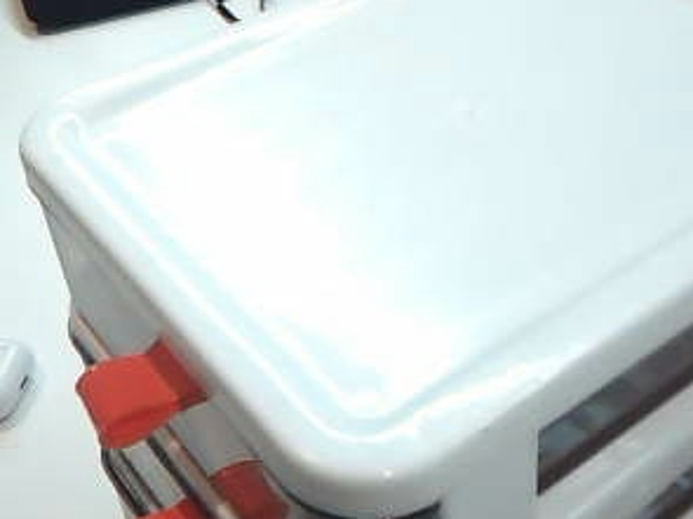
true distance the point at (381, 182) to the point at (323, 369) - 51 millimeters
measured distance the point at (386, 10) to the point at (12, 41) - 559 millimeters
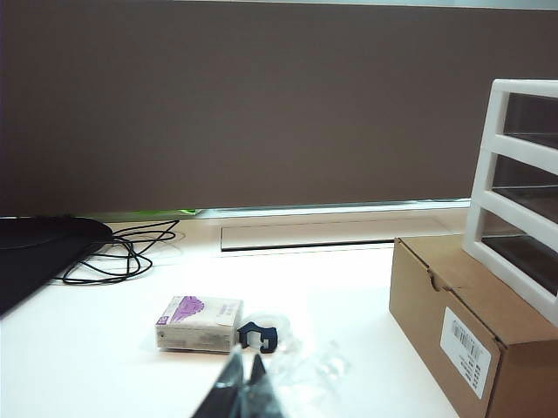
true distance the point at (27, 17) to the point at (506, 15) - 706 millimeters
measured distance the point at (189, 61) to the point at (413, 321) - 471 millimeters
